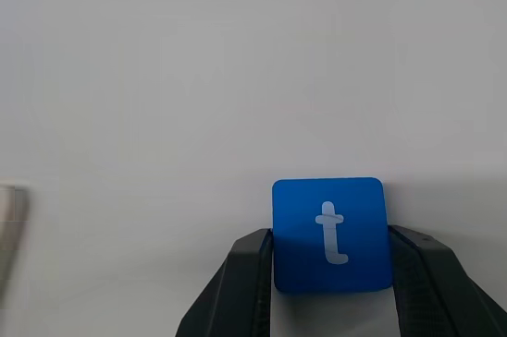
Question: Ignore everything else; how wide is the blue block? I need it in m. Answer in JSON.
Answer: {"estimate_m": 0.030}

